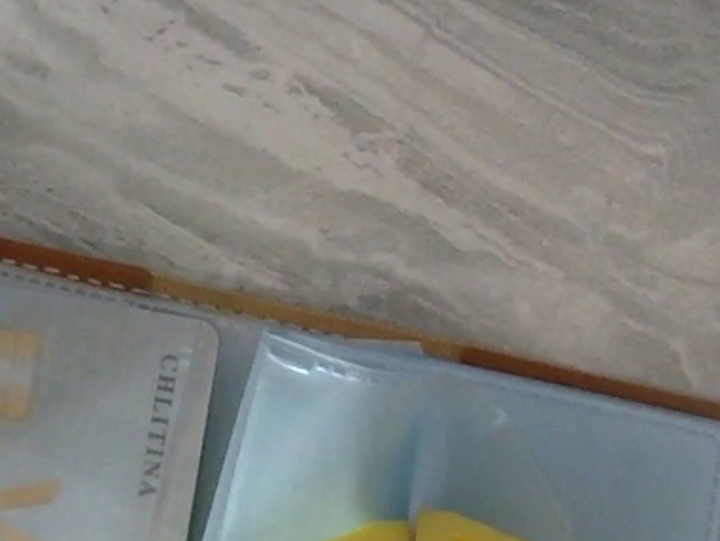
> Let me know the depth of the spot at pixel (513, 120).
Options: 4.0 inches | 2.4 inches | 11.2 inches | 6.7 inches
4.0 inches
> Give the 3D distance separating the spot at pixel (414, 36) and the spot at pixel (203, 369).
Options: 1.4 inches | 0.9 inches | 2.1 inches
2.1 inches
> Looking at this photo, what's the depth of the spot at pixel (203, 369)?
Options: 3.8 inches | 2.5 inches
3.8 inches
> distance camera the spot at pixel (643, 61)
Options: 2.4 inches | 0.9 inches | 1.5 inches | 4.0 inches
4.0 inches
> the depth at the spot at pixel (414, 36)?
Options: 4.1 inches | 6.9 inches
4.1 inches
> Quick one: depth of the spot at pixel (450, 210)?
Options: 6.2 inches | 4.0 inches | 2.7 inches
4.0 inches
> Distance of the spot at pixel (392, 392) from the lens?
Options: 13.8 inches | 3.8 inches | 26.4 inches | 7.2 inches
3.8 inches
